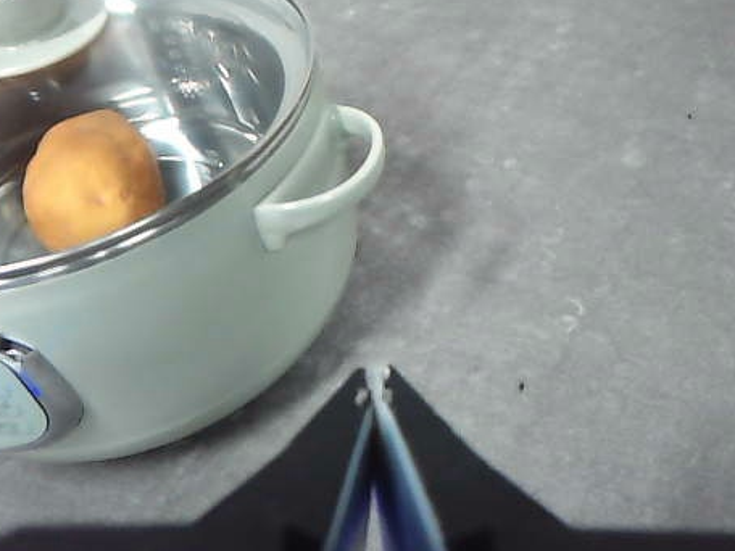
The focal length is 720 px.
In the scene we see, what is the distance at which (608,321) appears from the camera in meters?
0.371

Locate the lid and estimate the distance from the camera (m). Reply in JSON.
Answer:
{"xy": [91, 87], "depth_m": 0.407}

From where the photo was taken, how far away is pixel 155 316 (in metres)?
0.277

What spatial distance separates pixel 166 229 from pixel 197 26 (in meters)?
0.172

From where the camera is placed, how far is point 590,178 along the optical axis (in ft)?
1.454

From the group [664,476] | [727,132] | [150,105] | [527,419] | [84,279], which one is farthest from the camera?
[727,132]

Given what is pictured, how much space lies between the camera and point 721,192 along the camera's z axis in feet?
1.377

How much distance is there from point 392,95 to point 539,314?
0.226 metres

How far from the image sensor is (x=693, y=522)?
0.985 feet

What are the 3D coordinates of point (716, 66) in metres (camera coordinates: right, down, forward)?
(0.242, -0.145, 0.498)

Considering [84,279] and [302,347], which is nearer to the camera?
[84,279]

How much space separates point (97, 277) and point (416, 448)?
0.624 feet

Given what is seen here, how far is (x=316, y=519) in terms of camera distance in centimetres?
8.1

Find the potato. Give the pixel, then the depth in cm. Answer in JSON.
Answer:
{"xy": [94, 178], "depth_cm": 33.8}

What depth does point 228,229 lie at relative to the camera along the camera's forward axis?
277mm

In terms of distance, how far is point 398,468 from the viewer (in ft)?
0.322

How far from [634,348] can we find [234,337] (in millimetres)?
194

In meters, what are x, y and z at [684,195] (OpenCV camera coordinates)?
(0.185, -0.047, 0.422)

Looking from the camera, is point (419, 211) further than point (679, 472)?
Yes
